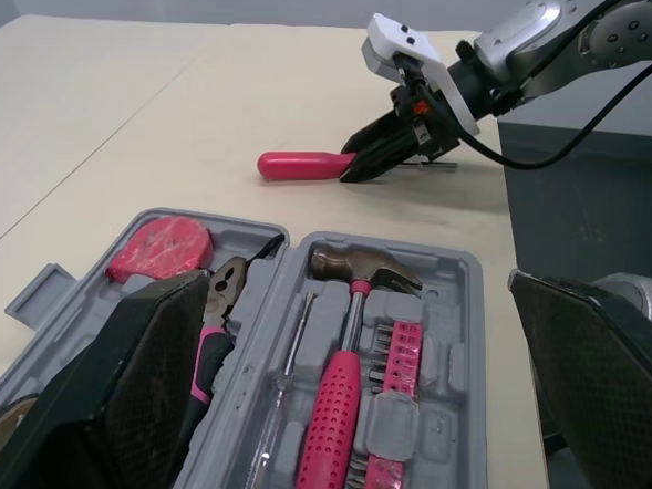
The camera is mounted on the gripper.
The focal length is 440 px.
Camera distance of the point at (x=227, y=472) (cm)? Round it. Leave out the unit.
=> 19
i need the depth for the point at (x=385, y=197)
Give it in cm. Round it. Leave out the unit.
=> 35
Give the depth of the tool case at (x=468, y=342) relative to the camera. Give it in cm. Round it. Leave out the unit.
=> 24
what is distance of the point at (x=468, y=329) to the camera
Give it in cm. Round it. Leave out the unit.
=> 24
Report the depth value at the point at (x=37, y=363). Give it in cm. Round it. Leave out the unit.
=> 23
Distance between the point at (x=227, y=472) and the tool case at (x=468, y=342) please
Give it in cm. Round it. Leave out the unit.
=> 14
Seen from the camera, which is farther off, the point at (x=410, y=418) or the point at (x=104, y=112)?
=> point at (x=104, y=112)
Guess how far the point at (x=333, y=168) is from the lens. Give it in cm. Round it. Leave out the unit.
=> 37
